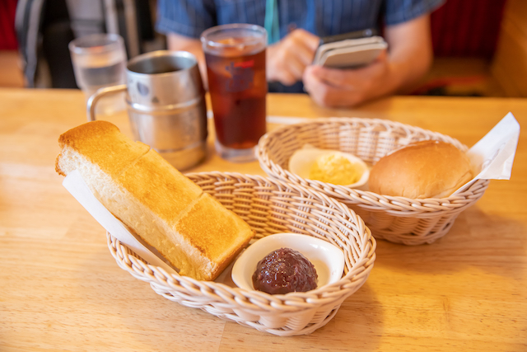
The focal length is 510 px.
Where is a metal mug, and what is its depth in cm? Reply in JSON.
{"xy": [165, 105], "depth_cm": 52.5}
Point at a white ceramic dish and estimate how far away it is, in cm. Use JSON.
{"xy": [296, 242], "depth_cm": 42.8}
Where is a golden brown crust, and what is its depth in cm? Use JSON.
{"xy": [154, 199], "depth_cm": 40.9}
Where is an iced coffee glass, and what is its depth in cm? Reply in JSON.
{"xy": [237, 86], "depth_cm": 54.5}
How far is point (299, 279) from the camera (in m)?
0.376
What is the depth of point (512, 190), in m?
0.528
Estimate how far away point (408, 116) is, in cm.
68.8
